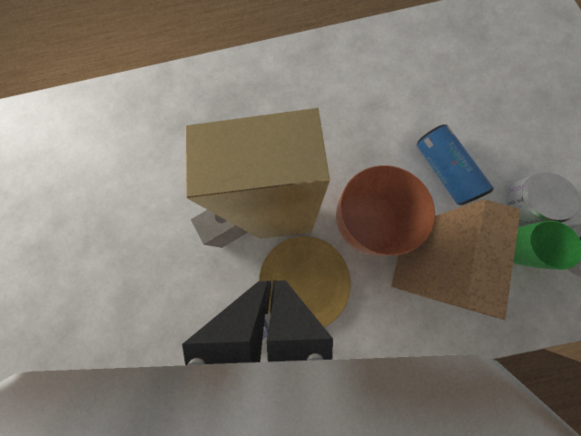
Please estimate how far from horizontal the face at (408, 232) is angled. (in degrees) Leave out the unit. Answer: 81
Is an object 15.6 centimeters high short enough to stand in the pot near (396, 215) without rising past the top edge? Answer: no
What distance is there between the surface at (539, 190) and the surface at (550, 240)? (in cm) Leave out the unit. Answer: 8.1
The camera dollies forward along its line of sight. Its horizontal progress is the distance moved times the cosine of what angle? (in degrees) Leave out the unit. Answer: 78
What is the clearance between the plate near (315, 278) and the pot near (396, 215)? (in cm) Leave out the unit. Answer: 2.2
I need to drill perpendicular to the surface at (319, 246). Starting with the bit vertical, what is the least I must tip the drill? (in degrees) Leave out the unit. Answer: 20
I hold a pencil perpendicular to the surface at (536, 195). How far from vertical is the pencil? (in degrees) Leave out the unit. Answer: 0
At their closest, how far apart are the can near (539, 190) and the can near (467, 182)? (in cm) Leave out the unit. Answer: 4.9
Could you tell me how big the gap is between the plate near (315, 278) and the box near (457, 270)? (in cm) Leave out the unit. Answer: 6.9
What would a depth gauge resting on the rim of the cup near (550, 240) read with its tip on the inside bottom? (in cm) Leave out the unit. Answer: 5.0
